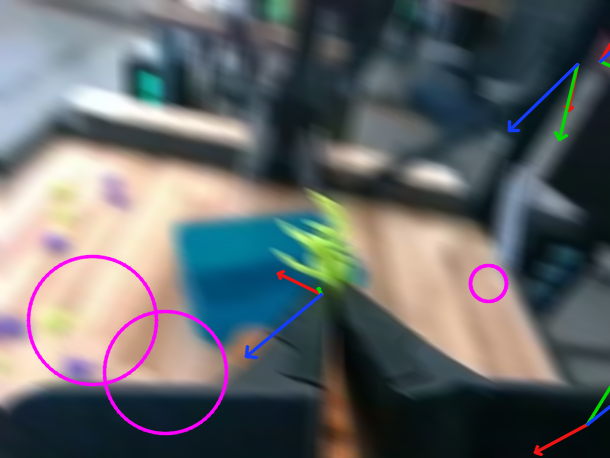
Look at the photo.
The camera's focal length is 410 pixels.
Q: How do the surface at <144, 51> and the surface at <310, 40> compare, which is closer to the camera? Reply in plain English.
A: The closer one is the surface at <310, 40>.
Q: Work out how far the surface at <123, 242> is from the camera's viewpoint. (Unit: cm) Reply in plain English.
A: Around 50.0 centimetres.
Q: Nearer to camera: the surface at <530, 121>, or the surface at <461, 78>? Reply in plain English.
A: The surface at <530, 121> is nearer.
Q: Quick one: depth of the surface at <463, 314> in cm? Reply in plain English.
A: About 53.2 centimetres.
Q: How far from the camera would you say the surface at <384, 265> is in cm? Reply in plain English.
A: Depth: 57.7 centimetres.
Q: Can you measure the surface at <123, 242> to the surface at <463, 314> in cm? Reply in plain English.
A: 43.7 centimetres or so.
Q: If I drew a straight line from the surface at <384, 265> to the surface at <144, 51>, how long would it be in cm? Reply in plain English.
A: I'd say 202.5 centimetres.
